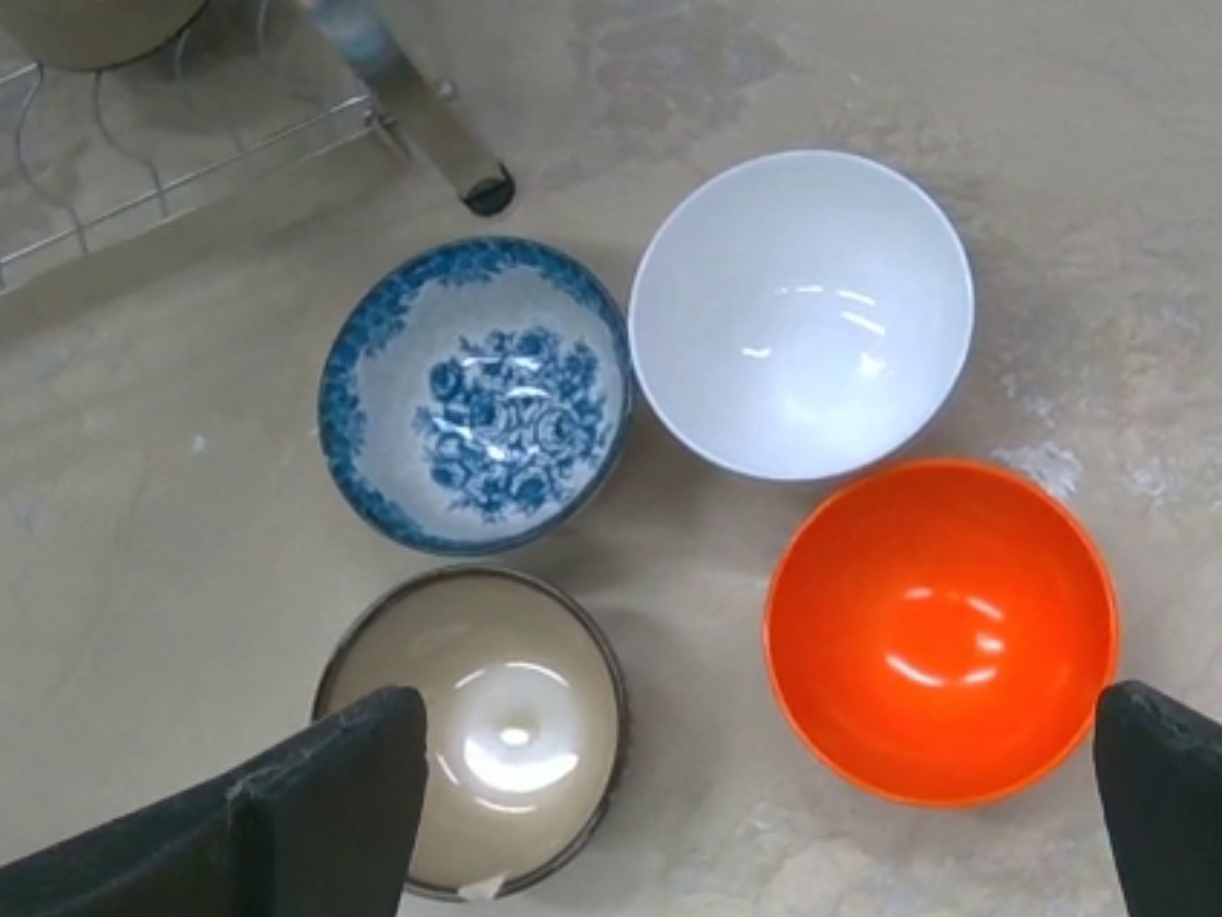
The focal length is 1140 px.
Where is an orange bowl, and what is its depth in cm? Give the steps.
Pixel: (940, 612)
Edges: (765, 634), (1116, 634)
Size in pixels = 1116 - 765 = 351 px
Physical size ≈ 11.2 cm
Distance from the camera = focal length × physical size / size in pixels = 1140 × 11.2 / 351 = 36.4 cm
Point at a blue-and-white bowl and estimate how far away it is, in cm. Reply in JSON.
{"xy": [474, 396], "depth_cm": 45.0}
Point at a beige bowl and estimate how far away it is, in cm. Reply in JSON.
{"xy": [511, 670], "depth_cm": 42.7}
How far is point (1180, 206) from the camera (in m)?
0.43
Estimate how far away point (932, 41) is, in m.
0.46
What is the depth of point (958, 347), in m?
0.37
